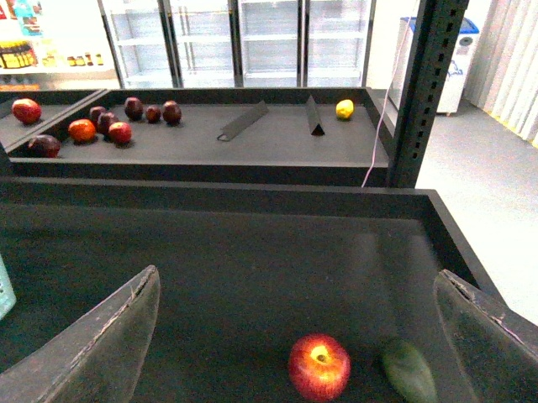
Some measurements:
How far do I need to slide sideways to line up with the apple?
right by 5.4 centimeters
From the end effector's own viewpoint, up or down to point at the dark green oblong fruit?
down
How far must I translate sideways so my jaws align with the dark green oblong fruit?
right by 17.1 centimeters
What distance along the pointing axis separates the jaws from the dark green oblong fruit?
approx. 19.2 centimeters
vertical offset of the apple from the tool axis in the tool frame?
down by 31.7 centimeters
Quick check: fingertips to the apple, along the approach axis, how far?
approx. 18.4 centimeters
